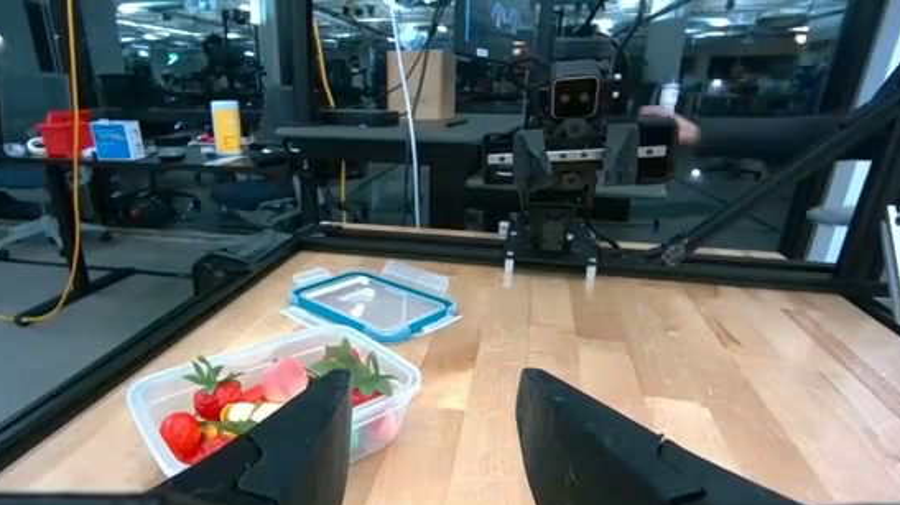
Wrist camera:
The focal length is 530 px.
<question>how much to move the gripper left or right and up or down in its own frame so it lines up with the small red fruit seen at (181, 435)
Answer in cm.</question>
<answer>left 13.5 centimeters; down 12.7 centimeters</answer>
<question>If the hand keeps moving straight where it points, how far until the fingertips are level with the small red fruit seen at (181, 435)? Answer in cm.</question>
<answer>17.3 centimeters</answer>
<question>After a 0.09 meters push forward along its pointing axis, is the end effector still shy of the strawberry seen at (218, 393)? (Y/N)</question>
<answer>Y</answer>
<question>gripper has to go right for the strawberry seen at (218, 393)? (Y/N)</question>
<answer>N</answer>
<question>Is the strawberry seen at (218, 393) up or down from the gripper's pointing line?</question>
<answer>down</answer>
